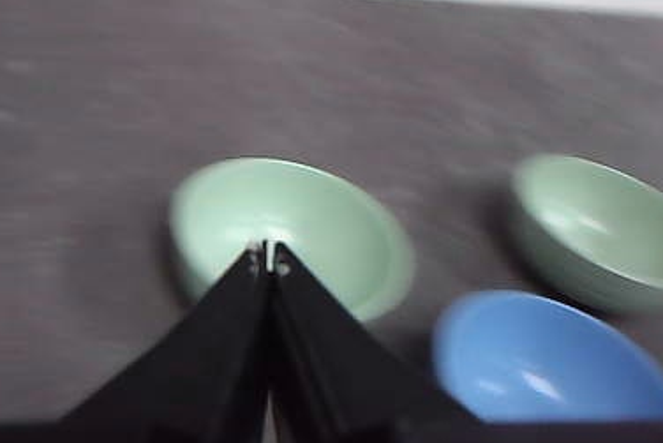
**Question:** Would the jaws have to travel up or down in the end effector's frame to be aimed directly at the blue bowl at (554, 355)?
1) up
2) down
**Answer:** 2) down

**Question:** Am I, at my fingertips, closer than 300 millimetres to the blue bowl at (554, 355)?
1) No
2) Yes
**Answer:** 1) No

